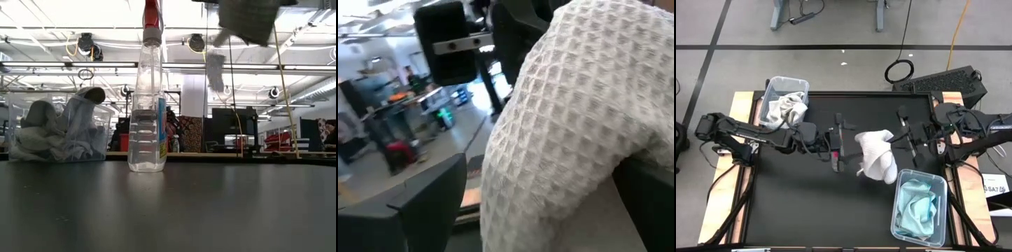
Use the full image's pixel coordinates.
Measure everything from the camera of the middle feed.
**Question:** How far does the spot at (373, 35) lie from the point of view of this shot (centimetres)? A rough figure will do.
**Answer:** 557 centimetres.

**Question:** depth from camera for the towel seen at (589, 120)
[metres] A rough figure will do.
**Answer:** 0.08 metres.

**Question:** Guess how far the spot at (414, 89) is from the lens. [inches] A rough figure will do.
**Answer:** 201 inches.

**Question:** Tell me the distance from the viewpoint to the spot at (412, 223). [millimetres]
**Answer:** 64 millimetres.

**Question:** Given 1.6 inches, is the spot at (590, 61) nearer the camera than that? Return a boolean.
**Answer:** False

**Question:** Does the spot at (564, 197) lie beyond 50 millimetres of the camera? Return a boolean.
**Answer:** True

